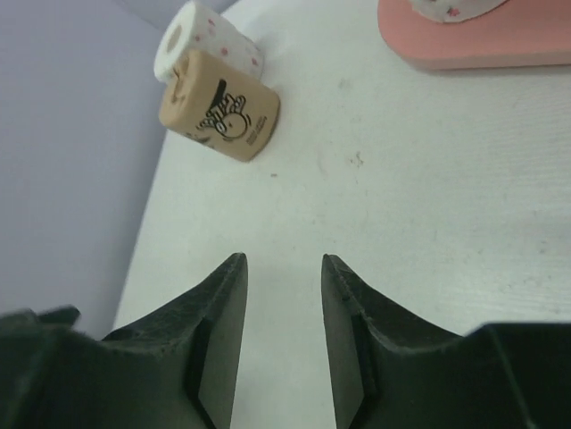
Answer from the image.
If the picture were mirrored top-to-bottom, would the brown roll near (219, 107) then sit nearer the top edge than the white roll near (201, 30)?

yes

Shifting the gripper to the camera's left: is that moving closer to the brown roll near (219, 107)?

yes

